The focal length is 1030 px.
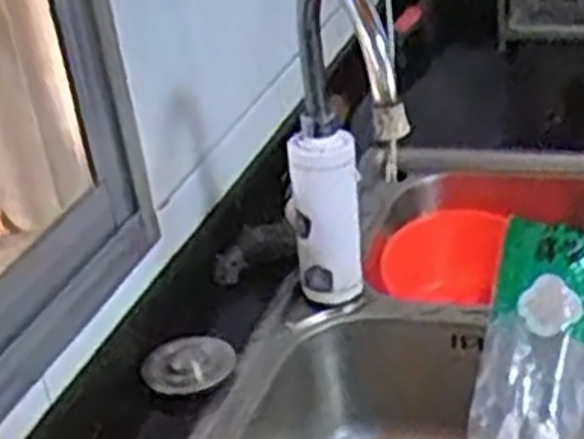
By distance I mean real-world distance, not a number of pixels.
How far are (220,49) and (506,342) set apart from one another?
475mm

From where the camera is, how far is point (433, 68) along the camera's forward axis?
164.9cm

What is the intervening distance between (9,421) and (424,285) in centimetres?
59.9

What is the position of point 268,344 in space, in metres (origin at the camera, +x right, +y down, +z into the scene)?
(-0.023, 0.121, 1.007)

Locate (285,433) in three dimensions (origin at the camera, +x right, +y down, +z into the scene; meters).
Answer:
(-0.007, 0.225, 1.083)

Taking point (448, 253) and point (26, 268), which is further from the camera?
point (448, 253)

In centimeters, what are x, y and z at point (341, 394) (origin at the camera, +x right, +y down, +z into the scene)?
(5.1, 18.1, 106.5)

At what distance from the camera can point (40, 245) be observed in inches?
33.72

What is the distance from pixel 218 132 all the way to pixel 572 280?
1.441 ft

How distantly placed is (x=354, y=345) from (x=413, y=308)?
0.071m

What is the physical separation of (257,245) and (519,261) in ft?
0.962

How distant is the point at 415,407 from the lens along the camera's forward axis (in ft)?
3.452

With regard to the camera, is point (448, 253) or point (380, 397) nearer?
point (380, 397)

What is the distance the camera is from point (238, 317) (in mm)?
1071

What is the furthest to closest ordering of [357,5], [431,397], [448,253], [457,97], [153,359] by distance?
[457,97], [448,253], [431,397], [153,359], [357,5]

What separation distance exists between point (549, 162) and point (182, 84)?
46.6cm

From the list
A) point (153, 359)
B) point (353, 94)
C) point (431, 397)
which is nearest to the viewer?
point (153, 359)

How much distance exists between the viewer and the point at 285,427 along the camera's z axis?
108.0 centimetres

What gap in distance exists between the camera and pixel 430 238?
4.097 ft

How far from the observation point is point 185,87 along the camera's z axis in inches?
43.40

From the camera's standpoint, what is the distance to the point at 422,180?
128.9 centimetres

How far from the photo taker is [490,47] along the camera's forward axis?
171.7cm

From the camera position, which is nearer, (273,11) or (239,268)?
(239,268)
